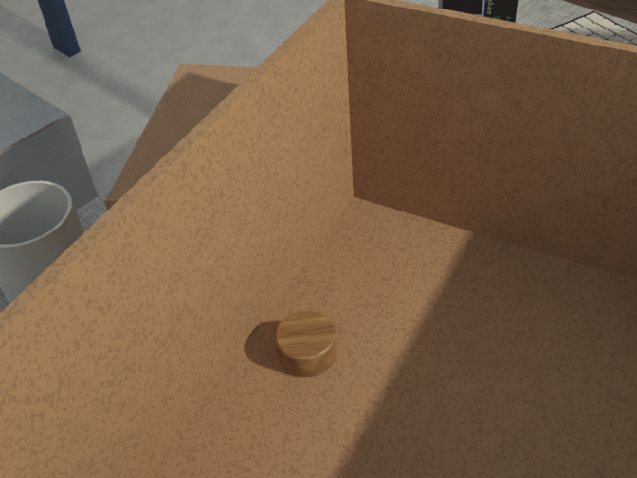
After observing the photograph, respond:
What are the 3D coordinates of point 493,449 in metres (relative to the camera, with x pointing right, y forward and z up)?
(0.129, 0.574, -0.155)

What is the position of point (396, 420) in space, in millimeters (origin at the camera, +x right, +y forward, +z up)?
(60, 597, -139)

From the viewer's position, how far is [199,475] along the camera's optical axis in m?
0.575

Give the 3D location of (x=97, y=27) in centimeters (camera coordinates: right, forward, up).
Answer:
(-71.5, 254.0, 68.2)

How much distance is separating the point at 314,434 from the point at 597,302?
0.893 feet

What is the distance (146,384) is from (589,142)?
0.385m

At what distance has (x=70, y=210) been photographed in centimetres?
68.5

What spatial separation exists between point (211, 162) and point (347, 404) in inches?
8.63

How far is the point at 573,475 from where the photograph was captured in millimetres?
554

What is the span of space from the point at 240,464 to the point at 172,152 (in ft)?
0.782

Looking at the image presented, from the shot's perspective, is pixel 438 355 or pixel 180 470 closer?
pixel 180 470

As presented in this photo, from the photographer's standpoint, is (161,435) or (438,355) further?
(438,355)

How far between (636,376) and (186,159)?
387mm

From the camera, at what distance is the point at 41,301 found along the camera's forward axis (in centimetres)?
42.0

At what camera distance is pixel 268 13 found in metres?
2.538

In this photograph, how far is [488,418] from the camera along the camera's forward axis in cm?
59.2

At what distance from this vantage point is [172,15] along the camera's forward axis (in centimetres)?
256.9

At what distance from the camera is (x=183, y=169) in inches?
19.83

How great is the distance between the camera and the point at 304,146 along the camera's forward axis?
0.654m

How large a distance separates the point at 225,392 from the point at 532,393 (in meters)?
0.243
